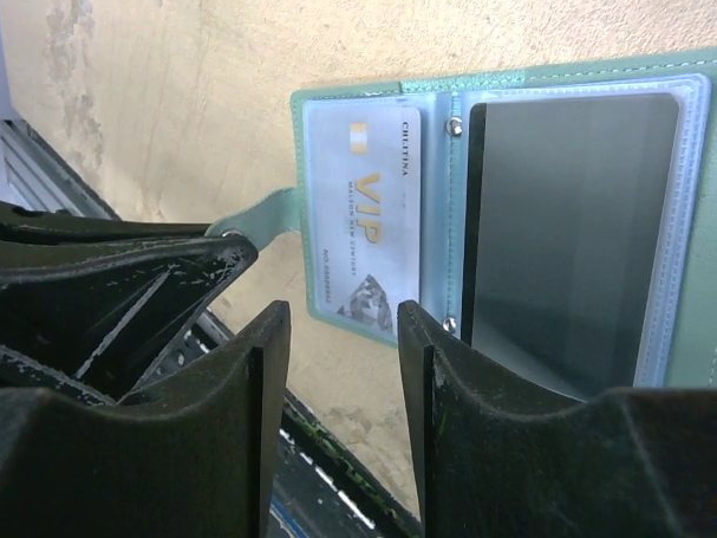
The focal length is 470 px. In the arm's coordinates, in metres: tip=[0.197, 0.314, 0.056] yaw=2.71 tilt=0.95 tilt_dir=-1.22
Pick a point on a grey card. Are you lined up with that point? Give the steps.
Grey card: pixel (568, 174)
Where the gripper would land, going straight down: (407, 284)
Gap right in the image: about 0.052 m
Gap up in the image: about 0.044 m
Image right, in the arm's axes = (cos(yaw), sin(yaw)) = (cos(2.71), sin(2.71)) = (-0.908, 0.418)
Image up, in the arm's axes = (-sin(yaw), cos(yaw)) = (-0.418, -0.908)
Move = gap right * image right + gap up * image up = 0.052 * (-0.908, 0.418) + 0.044 * (-0.418, -0.908) = (-0.066, -0.018) m
Goal = tip + move = (0.197, 0.314) + (-0.066, -0.018) = (0.131, 0.296) m
Distance to move = sqrt((-0.066)^2 + (-0.018)^2) = 0.068 m
Lined up (within 0.02 m)? 0.068 >= 0.02, so no
